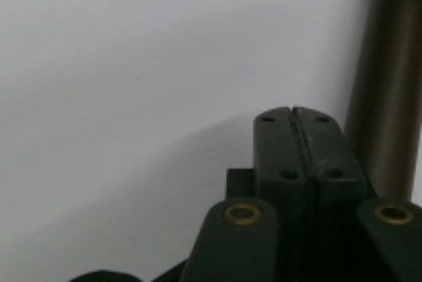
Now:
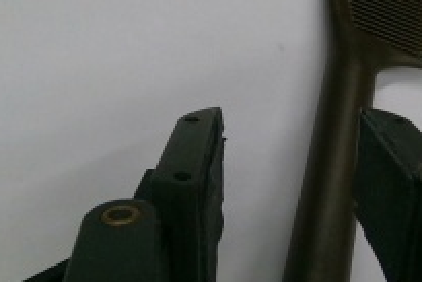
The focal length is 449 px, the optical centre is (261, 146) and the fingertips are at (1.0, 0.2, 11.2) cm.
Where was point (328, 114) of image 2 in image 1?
[375, 68]
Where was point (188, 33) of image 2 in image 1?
out of view
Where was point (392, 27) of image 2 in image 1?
out of view
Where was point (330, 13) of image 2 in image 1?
out of view
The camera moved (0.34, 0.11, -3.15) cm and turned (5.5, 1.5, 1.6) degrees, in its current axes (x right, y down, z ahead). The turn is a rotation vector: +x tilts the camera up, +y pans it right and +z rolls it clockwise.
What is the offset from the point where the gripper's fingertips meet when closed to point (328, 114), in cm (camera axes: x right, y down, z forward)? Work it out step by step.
Same point in image 1: (375, 68)
Lens distortion: small
Without the rotation = (375, 68) rotated by (-5.5, -1.5, -1.6) degrees = (360, 109)
Disparity in x = 360 - 328 = 32 px
Pixels from centre = 360 - 261 = 99 px
Depth = (focal length * move right - pixels from centre * move ahead) / disparity = (449 * 0.34 - 99 * (-3.15)) / 32 = (152.66 - (-311.85)) / 32 = 464.51 / 32 = 14.5 cm
Right of the camera = (x - centre x) * depth / focal length = (328 - 261) * 14.5 / 449 = 2.2 cm
Down from the camera = (y - centre y) * depth / focal length = (114 - 146) * 14.5 / 449 = -1.0 cm
Offset = (right, down, depth) - fingertips = (2.2, -1.0, 14.5) - (1.0, 0.2, 11.2) = (1.2, -1.2, 3.3) cm
Would the fingertips close on that exact spot? no
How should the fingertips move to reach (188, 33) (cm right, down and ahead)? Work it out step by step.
Same point in image 1: out of view, so can't triangulate
Estimated depth ~ 16.8 cm
Right of the camera = (x - centre x) * depth / focal length = (188 - 261) * 16.8 / 449 = -2.7 cm
Down from the camera = (y - centre y) * depth / focal length = (33 - 146) * 16.8 / 449 = -4.2 cm
Offset = (right, down, depth) - fingertips = (-2.7, -4.2, 16.8) - (1.0, 0.2, 11.2) = (-3.7, -4.4, 5.6) cm
Would the fingertips close on that exact spot? no
